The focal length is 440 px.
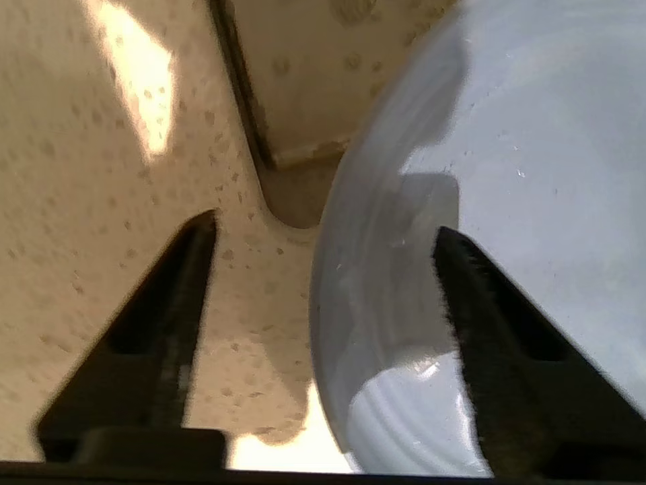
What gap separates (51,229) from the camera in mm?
123

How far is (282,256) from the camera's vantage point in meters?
0.14

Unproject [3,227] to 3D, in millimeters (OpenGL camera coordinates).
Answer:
(-94, 5, -120)

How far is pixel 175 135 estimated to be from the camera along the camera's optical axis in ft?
0.42

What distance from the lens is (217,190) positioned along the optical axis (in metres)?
0.13

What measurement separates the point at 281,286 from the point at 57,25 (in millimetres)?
100

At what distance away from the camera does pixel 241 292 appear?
140mm

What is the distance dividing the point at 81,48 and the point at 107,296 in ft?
0.24

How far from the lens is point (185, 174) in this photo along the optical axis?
0.13 metres

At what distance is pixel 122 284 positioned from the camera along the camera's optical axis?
131 millimetres

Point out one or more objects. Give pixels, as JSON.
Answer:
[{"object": "periwinkle plate", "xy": [560, 168]}]

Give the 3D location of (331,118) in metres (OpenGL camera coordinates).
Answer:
(0.002, 0.042, -0.148)

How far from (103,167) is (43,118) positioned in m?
0.02

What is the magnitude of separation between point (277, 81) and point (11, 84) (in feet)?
0.26

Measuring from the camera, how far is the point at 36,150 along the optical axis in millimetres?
119
